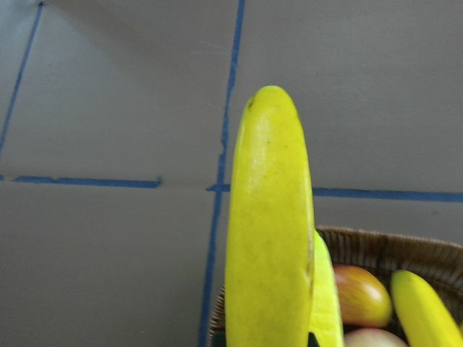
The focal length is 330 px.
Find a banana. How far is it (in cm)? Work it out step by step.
Position in the image: (428, 323)
Edges: (400, 320), (443, 303)
Span in pixels = √((443 − 400)² + (320 − 303)²) = 46 px
Actual span ≈ 3.8 cm
Distance = focal length × actual span ÷ span in pixels = 330 × 3.8 ÷ 46 = 27.3 cm
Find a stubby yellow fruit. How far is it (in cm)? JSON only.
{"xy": [365, 301], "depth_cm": 30.0}
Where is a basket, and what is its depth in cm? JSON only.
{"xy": [381, 253], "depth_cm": 33.4}
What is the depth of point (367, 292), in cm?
30.2
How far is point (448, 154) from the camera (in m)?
0.368
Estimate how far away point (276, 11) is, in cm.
48.4
